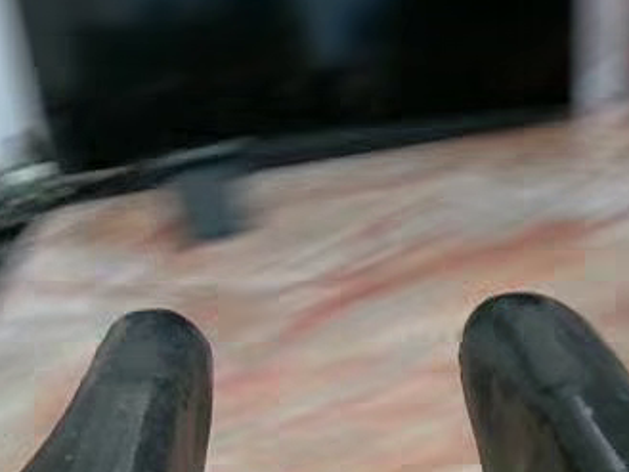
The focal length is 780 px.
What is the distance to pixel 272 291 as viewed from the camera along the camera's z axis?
0.548 metres

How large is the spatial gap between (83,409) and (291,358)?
14.77 inches

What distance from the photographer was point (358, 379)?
0.412m

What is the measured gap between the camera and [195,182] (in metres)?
0.697

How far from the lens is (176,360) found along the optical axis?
0.286ft

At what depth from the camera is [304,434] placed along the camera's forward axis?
0.366 metres

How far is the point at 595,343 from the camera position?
8.9cm

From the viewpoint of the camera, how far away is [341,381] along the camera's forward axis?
1.352 ft

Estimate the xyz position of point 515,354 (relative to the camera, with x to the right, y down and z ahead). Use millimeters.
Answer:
(23, 14, 90)

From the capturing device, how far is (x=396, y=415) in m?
0.372

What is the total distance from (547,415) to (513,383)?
1.1 cm

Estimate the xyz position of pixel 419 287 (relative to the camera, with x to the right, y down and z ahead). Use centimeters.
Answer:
(7.0, 3.6, 52.3)

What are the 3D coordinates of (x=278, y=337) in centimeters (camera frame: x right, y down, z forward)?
(-2.3, 6.3, 47.5)

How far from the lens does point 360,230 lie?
2.190 feet
